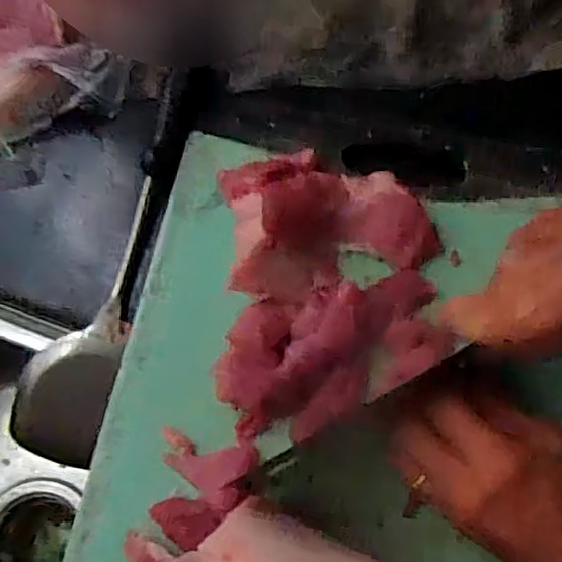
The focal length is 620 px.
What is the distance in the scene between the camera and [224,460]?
362 millimetres

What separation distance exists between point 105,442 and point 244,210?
16.4 cm

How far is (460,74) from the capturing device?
45.3cm

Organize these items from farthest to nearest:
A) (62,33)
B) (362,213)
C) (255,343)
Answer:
(62,33) > (362,213) > (255,343)

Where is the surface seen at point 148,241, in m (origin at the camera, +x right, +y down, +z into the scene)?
(-0.088, -0.026, 0.421)

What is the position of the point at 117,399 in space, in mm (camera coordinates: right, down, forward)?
(-99, 72, 381)

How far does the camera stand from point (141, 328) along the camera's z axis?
1.292 ft

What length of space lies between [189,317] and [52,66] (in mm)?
195

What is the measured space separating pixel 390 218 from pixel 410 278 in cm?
4.1

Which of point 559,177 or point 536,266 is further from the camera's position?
point 559,177

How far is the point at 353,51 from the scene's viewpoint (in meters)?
0.461

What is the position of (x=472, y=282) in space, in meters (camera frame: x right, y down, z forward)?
(0.124, 0.001, 0.395)

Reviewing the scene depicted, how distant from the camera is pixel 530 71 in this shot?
0.449 m

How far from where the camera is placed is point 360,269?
1.318 feet

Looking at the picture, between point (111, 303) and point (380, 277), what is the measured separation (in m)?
0.174

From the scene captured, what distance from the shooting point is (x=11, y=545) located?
56.8 cm

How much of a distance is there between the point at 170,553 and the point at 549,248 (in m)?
0.253

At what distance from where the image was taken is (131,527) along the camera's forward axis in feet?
1.166

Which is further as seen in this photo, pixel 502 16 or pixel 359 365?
pixel 502 16

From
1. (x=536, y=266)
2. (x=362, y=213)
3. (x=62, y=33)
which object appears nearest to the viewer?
(x=536, y=266)

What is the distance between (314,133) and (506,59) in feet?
0.504

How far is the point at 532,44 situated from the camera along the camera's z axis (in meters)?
0.450

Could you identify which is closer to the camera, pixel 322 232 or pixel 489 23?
pixel 322 232
